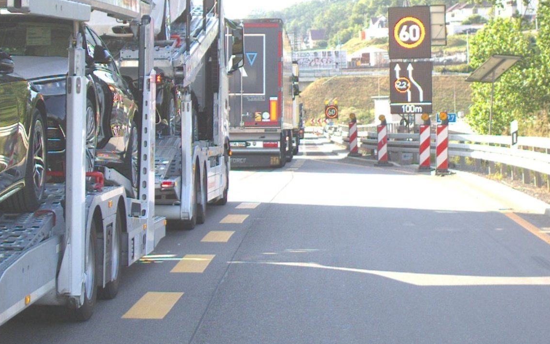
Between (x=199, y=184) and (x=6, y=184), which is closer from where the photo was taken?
(x=6, y=184)

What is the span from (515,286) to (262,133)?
30.6 m

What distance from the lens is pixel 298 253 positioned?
671 inches

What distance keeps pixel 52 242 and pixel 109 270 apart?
3.52 ft

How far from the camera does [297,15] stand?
4407 cm

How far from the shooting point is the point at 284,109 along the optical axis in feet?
144

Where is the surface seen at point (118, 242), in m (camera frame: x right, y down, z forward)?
(-1.15, 0.52, 12.22)

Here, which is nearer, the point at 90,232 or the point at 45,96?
the point at 90,232

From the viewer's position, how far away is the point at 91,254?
1087 centimetres

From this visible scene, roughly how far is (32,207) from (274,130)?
33.9 metres

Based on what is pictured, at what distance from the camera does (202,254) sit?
16.6m

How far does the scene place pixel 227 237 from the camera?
19077 millimetres

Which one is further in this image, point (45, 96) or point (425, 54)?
point (425, 54)

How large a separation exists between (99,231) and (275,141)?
3322 cm

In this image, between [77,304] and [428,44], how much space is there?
4322 centimetres

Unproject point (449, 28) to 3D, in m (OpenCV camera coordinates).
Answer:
(5.68, -4.63, 54.13)

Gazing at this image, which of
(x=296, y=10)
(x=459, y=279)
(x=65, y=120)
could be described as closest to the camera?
(x=65, y=120)

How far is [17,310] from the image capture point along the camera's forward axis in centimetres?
903

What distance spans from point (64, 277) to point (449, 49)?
43410 mm

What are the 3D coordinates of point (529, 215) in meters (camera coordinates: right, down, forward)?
(3.45, 0.59, 22.64)

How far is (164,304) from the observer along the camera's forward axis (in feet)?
41.3

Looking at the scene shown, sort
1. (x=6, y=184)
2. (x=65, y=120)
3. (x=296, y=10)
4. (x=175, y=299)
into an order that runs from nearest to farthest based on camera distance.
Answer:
(x=65, y=120)
(x=6, y=184)
(x=175, y=299)
(x=296, y=10)

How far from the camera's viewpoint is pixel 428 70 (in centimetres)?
5294
